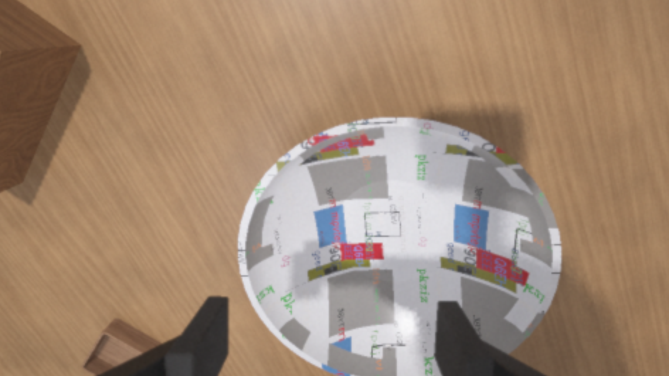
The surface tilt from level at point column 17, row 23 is 90°.
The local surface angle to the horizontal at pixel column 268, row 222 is 47°.
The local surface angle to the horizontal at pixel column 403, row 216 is 0°.
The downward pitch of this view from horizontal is 64°.
